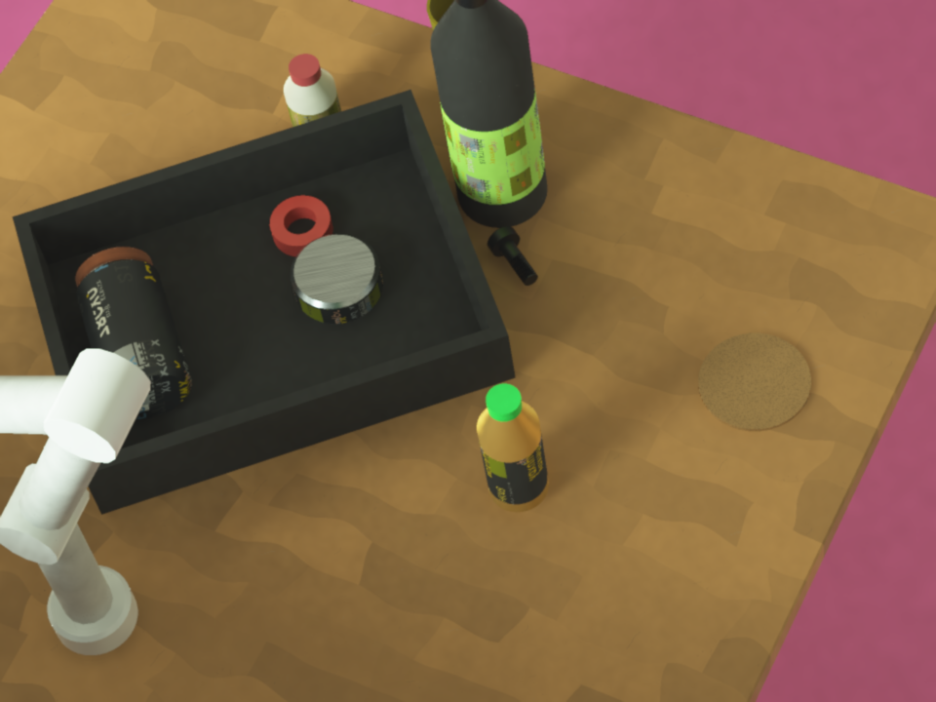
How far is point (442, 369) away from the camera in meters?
2.24

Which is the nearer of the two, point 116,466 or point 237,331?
point 116,466

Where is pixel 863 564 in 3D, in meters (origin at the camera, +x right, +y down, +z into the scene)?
(0.496, 0.267, 3.111)

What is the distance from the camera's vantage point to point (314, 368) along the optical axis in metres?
2.32

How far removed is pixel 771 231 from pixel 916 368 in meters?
0.96

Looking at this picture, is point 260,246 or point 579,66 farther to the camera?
point 579,66

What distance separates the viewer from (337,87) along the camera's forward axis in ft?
8.19

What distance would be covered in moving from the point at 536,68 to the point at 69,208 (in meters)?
0.49

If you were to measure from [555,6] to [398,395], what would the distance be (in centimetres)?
148.9

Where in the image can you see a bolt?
(510, 251)

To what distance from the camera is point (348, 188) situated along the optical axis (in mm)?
2426

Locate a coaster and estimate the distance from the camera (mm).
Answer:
[755,381], 2264 mm

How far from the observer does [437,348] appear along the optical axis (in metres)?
2.23

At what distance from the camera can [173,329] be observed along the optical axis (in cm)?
229.6

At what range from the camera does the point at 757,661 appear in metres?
2.12

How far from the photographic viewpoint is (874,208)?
2.35 meters

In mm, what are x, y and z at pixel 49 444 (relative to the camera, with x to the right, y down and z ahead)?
(-318, 71, 1881)

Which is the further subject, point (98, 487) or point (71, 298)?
point (71, 298)

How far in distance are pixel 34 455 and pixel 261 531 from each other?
0.24m
